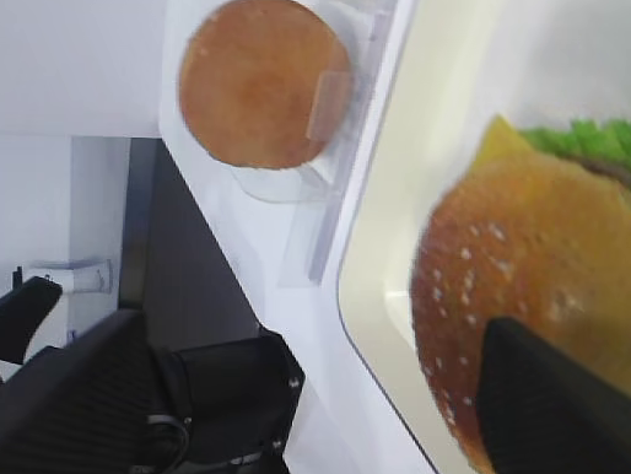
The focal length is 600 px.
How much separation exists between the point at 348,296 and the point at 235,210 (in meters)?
0.248

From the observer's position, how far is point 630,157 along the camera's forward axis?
0.565ft

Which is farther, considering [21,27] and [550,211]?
[21,27]

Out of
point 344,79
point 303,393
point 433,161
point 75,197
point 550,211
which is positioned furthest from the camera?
point 75,197

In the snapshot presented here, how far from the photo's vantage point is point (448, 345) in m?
0.167

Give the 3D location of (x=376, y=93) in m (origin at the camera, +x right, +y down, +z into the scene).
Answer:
(0.034, -0.079, 0.329)

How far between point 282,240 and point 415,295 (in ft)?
0.910

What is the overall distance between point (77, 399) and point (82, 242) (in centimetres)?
127.5

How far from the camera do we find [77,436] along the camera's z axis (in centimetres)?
9.1

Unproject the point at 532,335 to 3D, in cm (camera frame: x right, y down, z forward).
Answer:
(3.9, 1.8, 10.8)

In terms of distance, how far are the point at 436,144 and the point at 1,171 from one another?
1.283 meters

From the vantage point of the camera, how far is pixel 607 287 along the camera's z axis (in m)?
0.132

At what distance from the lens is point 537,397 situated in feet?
0.311

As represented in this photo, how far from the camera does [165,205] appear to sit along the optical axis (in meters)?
0.814

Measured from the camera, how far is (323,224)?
39.5 centimetres

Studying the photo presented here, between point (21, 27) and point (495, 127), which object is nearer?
point (495, 127)

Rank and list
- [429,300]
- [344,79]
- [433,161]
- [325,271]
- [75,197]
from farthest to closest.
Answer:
[75,197], [325,271], [344,79], [433,161], [429,300]

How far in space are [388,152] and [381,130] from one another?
0.038ft

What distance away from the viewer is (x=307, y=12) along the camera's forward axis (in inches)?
12.30

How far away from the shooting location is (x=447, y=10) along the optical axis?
0.253 meters

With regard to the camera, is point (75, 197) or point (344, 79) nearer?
point (344, 79)

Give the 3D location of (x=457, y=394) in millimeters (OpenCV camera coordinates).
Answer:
(39, 43, 165)

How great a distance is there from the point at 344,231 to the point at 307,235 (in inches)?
1.87
